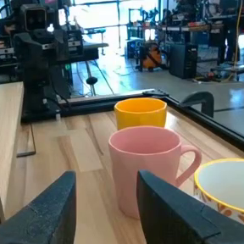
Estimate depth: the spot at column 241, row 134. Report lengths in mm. 548 mm
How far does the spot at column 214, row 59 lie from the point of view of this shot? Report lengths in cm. 512.4 cm
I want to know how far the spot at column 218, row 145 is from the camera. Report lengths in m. 0.542 m
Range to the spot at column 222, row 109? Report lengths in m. 3.542 m
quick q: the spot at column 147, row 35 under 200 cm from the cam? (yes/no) no
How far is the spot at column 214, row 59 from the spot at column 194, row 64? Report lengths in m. 0.609 m
